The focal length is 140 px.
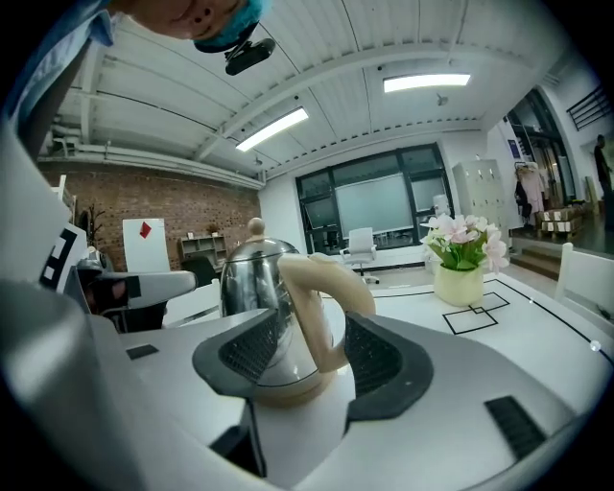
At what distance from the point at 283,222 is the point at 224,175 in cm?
173.8

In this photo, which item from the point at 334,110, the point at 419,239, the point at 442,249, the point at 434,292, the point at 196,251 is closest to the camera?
the point at 442,249

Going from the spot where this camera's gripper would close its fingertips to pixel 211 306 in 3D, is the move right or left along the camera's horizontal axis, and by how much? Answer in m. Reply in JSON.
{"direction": "left", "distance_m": 0.421}

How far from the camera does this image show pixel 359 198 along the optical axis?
3.143 m

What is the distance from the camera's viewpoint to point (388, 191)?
9.396 feet

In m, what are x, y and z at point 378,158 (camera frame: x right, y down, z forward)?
(1.575, -1.870, 2.873)

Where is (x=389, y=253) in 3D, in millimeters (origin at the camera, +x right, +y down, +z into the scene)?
(1702, 279, 2829)

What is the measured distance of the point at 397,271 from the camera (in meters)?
2.589

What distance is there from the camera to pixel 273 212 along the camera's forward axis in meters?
3.724

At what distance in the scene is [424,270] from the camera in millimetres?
2257

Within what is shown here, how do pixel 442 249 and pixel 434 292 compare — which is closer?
pixel 442 249

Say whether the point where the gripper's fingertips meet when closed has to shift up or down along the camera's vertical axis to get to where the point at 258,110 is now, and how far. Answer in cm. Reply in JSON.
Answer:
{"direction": "up", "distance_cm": 171.1}

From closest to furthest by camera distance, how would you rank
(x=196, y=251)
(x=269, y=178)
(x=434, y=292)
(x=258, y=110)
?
1. (x=434, y=292)
2. (x=258, y=110)
3. (x=196, y=251)
4. (x=269, y=178)

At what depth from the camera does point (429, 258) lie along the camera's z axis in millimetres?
2134

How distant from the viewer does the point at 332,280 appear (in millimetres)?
119

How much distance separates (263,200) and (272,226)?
79.6cm

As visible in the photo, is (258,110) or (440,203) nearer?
(258,110)

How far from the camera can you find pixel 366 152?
2.842 meters

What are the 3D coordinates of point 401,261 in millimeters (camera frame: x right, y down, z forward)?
(1928, 438, 2727)

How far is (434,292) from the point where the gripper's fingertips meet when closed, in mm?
400

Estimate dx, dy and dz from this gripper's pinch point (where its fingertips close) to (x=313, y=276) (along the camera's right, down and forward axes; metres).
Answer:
(0.010, -0.021, 0.020)

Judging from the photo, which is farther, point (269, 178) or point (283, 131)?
point (269, 178)

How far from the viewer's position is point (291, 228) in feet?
11.735

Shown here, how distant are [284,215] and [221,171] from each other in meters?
1.771

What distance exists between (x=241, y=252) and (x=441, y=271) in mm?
423

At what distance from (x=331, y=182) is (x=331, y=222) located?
3.227 ft

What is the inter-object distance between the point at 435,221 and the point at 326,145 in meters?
3.264
